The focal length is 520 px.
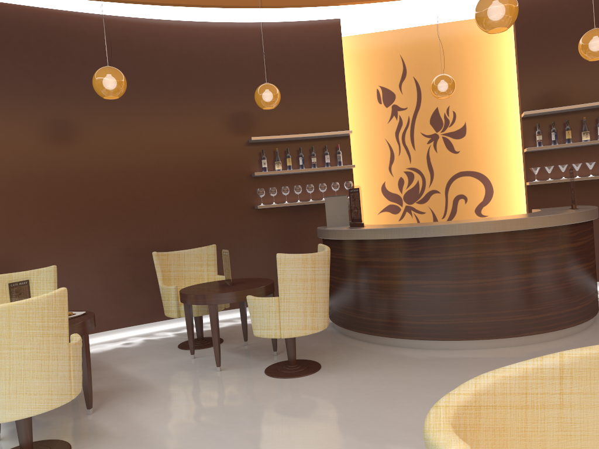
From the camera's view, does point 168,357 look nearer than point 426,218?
Yes

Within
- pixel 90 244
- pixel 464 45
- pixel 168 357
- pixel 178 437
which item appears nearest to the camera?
pixel 178 437

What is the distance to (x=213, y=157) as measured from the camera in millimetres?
6632

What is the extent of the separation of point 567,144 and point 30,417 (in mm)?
6151

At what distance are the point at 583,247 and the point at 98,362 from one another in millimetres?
4719

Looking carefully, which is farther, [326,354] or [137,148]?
[137,148]

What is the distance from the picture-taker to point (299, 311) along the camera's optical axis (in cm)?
401

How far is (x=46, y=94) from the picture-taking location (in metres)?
5.76

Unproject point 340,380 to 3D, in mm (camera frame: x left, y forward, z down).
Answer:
(-311, 3972, 1198)

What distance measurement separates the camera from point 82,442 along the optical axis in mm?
3251

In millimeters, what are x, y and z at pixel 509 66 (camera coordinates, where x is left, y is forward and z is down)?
(-2962, 7327, -2227)

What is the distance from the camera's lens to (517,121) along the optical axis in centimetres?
734

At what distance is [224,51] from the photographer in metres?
6.67

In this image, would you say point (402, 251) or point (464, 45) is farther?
point (464, 45)

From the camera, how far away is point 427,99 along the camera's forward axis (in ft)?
24.7

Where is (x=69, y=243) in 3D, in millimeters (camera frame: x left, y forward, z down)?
(2598, 5856, 215)

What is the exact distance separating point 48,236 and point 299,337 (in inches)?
118

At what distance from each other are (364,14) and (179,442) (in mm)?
5936

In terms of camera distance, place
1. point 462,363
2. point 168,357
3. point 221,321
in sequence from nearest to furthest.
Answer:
1. point 462,363
2. point 168,357
3. point 221,321

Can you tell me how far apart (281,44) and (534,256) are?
4.23m

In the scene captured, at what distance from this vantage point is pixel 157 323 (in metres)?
6.44

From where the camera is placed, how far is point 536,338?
4.48m

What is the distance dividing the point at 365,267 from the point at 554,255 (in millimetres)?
1631
